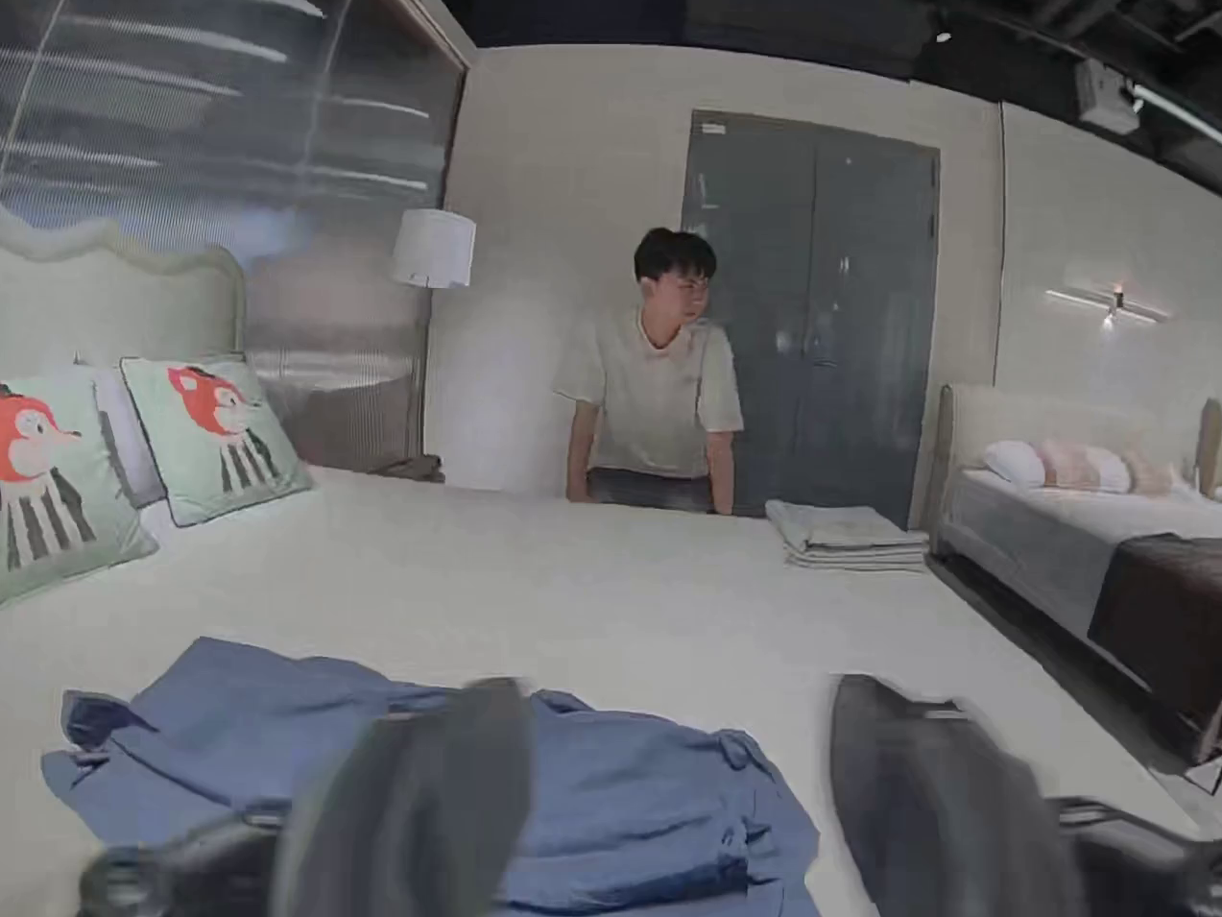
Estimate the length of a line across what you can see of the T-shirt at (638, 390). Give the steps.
Physical size ≈ 50.4 cm
Endpoints: (556, 378), (739, 405)
Size in pixels = √((739 - 556)² + (405 - 378)²) = 185 px
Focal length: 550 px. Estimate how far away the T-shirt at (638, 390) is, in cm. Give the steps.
Depth = focal length × physical size / size in pixels = 550 × 50.4 / 185 = 149.8 cm
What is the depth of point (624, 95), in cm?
262.5
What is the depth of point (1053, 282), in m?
2.738
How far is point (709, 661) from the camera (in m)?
0.635
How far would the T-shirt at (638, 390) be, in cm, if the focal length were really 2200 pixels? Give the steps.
Depth = focal length × physical size / size in pixels = 2200 × 50.4 / 185 = 599.4 cm
